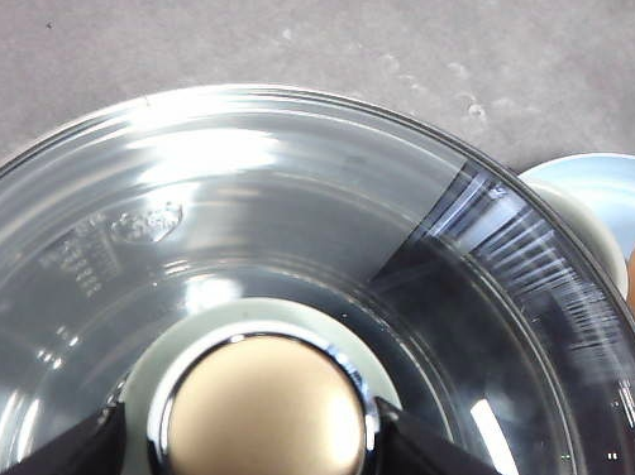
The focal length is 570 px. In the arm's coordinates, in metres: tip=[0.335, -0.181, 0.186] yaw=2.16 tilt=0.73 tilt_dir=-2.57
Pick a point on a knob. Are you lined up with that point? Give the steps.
Knob: pixel (263, 433)
Going straight down, the gripper lands at: (246, 418)
Offset right in the image ≈ 0.003 m
Offset up in the image ≈ -0.007 m
Image right, in the arm's axes = (cos(yaw), sin(yaw)) = (cos(2.16), sin(2.16)) = (-0.556, 0.831)
Image up, in the arm's axes = (-sin(yaw), cos(yaw)) = (-0.831, -0.556)
Move = offset right * image right + offset up * image up = 0.003 * (-0.556, 0.831) + (-0.007) * (-0.831, -0.556) = (0.004, 0.006) m
Target = tip + move = (0.335, -0.181) + (0.004, 0.006) = (0.339, -0.175) m
Length of the move = sqrt(0.004^2 + 0.006^2) = 0.007 m
Lined up (within 0.02 m)? 0.007 < 0.02, so yes
